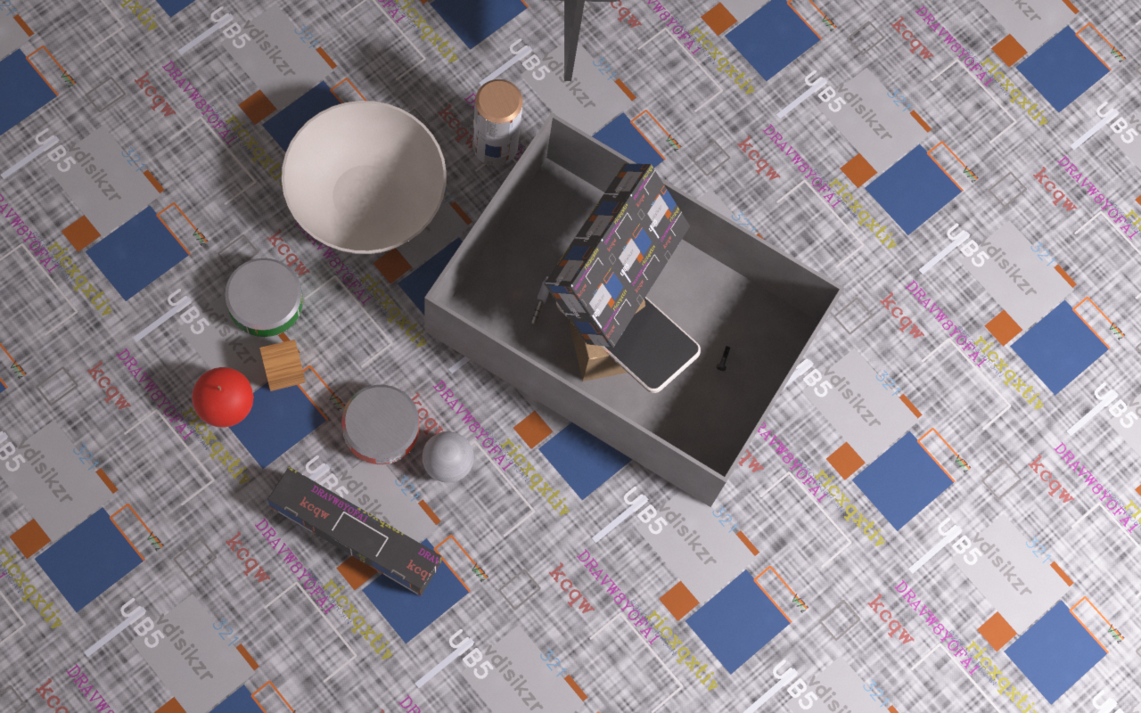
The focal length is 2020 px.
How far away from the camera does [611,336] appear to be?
216.4 centimetres

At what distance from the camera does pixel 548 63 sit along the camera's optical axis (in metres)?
2.40

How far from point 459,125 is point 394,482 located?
0.44 meters

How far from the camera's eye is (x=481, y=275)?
7.606ft

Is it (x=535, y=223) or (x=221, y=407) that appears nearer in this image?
(x=221, y=407)

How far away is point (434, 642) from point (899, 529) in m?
0.54

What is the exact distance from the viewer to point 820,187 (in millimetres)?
2383

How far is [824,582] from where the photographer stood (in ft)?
7.36

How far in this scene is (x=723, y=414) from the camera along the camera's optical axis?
2290mm

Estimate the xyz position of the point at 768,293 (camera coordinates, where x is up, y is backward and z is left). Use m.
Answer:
(0.073, -2.336, -0.229)

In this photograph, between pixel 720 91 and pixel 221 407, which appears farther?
pixel 720 91

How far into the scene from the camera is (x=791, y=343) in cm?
232.0

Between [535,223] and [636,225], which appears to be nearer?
[636,225]

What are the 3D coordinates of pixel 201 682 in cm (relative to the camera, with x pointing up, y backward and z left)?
(-34.9, -216.5, 39.6)

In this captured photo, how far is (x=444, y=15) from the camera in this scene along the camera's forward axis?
2.41 meters

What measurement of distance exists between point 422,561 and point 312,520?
0.13 m

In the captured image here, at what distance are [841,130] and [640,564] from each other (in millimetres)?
582
